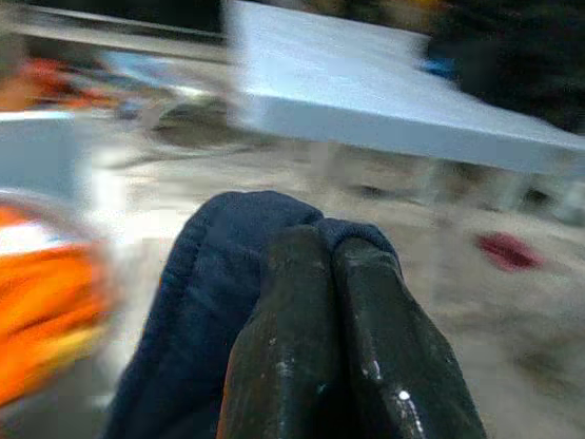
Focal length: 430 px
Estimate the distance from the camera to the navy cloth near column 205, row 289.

108 mm

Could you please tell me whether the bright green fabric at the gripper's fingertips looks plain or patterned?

The fabric at the fingertips is actually dark navy blue rather than bright green, and it looks plain.

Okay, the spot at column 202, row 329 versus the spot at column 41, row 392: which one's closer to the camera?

The spot at column 202, row 329

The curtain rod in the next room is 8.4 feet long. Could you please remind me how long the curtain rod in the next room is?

8.4 feet

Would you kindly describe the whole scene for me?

Two glossy black gripper fingers reach into the view, with dark blue fabric at their tips. Behind them is a blurry, pale floor with a low, light-coloured table or bench above it and a small red item to the right. On the left, there is a container with bright orange and yellow material in it.

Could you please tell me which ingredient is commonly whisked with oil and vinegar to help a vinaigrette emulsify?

Mustard

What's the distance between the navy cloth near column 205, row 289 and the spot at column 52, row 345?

258 mm

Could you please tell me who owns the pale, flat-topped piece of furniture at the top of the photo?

I'm sorry, but the photo doesn't show who owns it.

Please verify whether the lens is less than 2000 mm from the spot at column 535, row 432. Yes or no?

Yes

